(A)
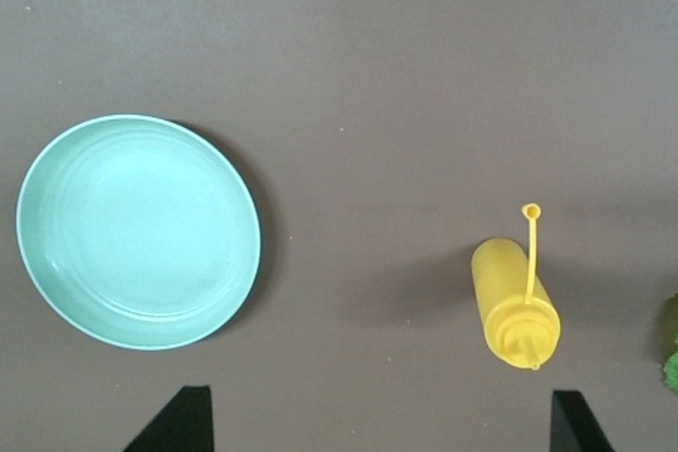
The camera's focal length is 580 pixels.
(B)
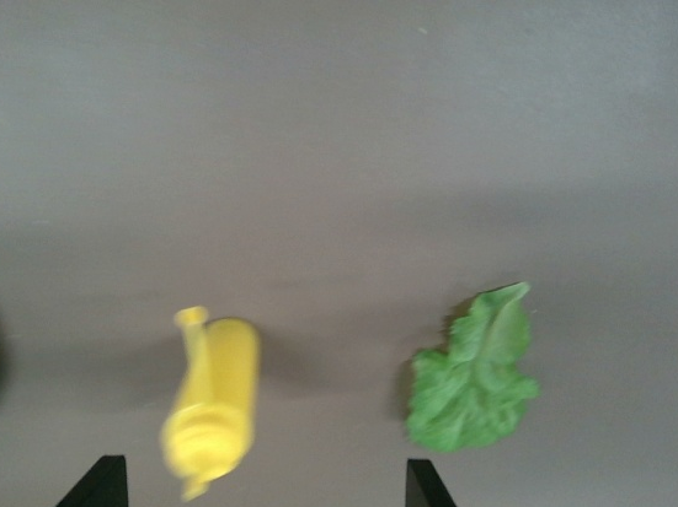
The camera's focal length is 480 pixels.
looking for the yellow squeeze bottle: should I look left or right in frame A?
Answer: Right.
